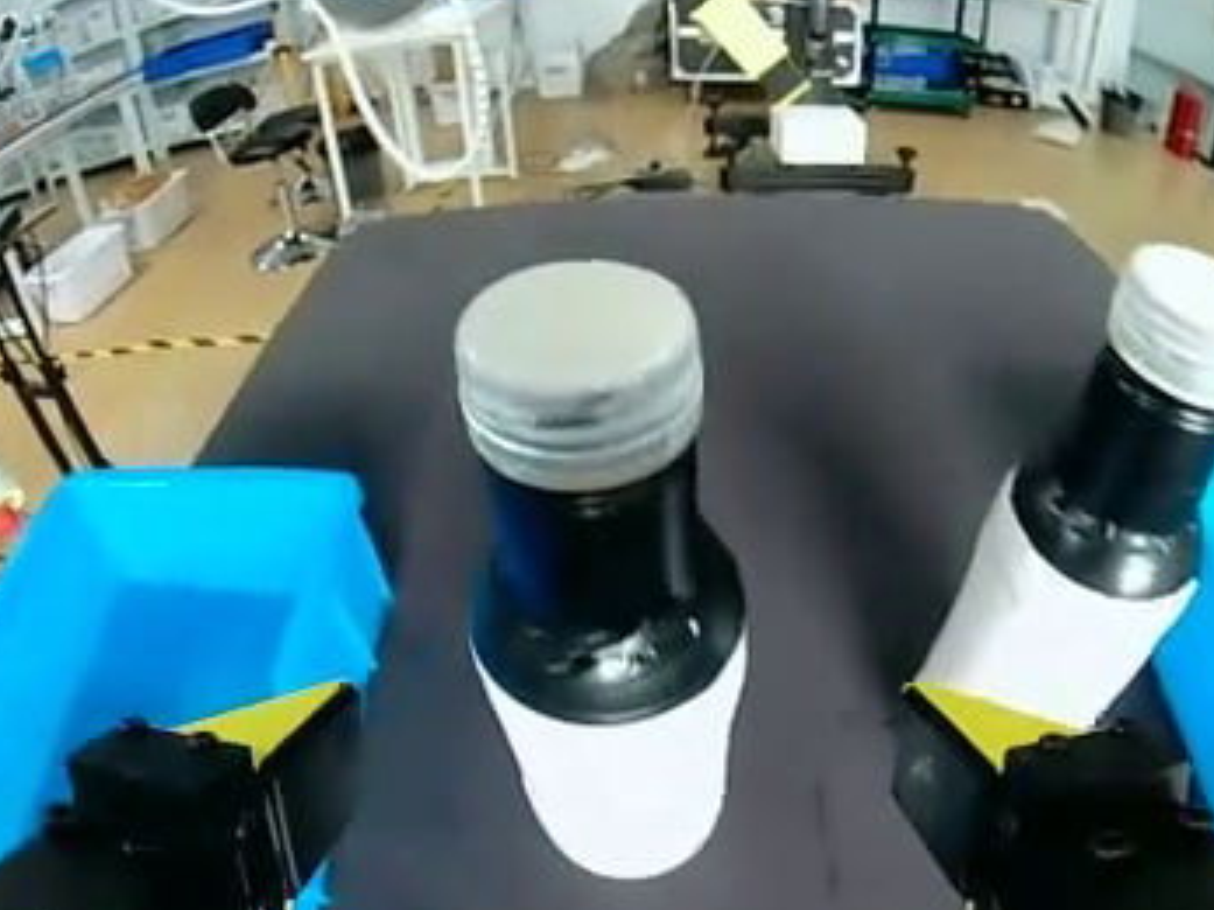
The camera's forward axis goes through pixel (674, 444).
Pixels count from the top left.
If the camera's axes are x right, y down, z forward, what are the coordinates of the bottle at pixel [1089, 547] relative to the camera, in cm?
(10.2, 2.6, 15.4)
